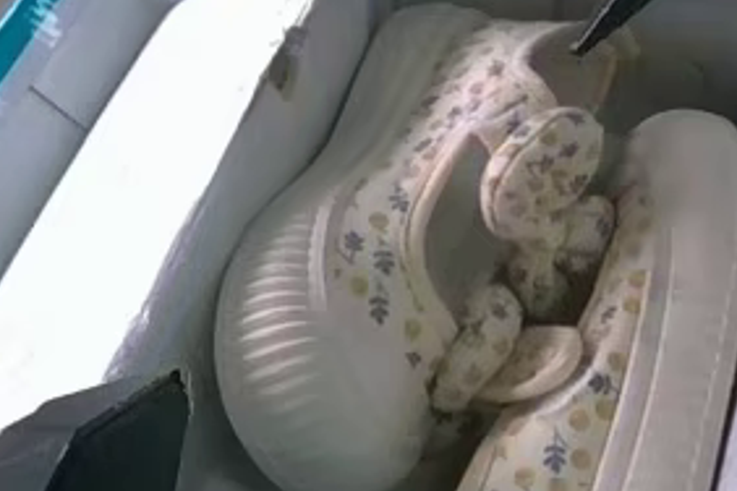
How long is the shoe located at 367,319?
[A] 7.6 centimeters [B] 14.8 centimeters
B
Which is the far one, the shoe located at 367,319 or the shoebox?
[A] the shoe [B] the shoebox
B
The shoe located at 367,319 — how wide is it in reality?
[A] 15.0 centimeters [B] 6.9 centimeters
B
